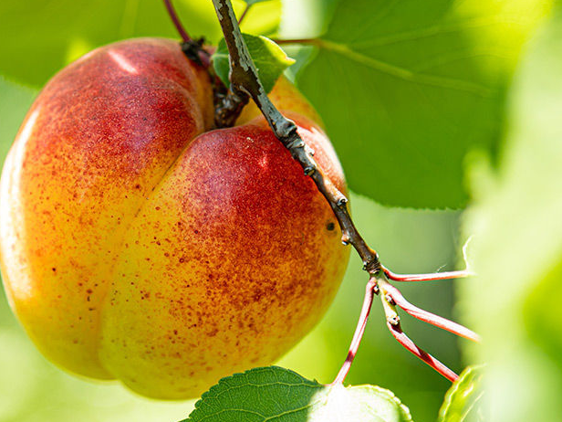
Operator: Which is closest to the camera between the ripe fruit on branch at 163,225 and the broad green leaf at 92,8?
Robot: The ripe fruit on branch is closer.
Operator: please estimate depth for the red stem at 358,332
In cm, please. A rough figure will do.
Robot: 15 cm, roughly.
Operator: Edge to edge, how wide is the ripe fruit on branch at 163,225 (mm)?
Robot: It's about 48 mm across.
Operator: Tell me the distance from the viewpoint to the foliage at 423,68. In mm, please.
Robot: Close to 175 mm.
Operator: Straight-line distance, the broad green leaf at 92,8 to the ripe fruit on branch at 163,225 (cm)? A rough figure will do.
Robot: roughly 5 cm
